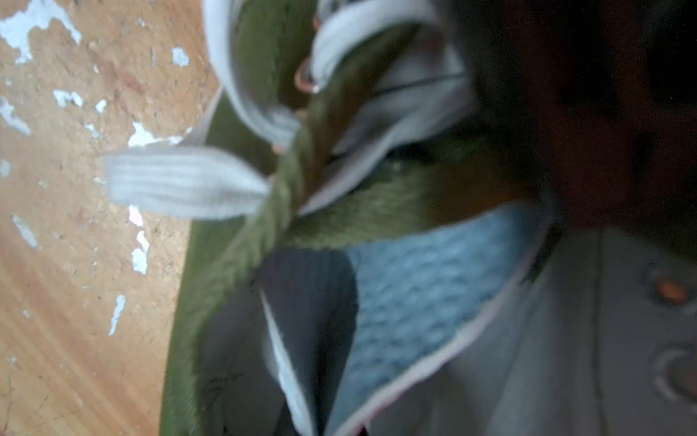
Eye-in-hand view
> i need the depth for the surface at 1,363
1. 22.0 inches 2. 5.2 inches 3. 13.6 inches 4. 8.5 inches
2. 5.2 inches
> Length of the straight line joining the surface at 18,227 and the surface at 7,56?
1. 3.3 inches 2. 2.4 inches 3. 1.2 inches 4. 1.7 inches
2. 2.4 inches
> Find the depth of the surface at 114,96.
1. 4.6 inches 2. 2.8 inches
1. 4.6 inches
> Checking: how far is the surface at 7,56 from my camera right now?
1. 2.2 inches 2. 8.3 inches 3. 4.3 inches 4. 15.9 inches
3. 4.3 inches
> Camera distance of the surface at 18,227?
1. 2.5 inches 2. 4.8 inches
2. 4.8 inches
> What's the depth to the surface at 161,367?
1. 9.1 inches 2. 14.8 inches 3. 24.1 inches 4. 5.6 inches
4. 5.6 inches
